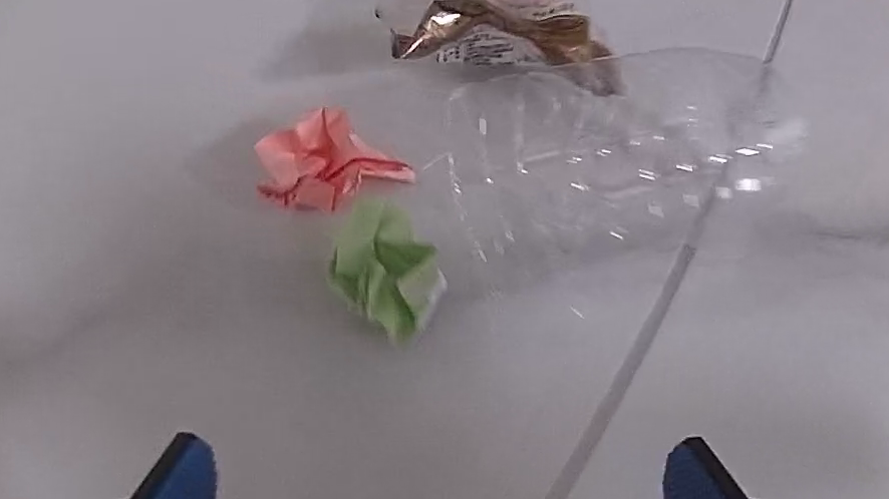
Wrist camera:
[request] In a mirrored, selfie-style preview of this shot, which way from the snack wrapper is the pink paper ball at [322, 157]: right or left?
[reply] Right
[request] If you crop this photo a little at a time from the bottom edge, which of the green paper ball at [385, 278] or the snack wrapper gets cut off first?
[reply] The green paper ball
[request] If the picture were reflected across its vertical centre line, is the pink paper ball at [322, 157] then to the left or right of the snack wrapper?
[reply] Right
